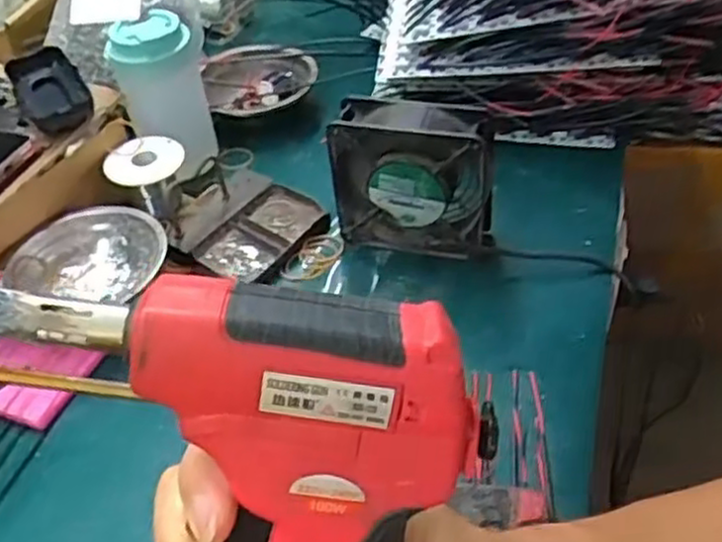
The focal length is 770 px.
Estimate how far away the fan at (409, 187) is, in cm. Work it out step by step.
Edge pixels: (331, 177), (492, 177)
Actual size ≈ 12.6 cm
Size in the image = 492 - 331 = 161 px
Distance from the camera = focal length · actual size / size in the image = 770 · 12.6 / 161 = 60.3 cm
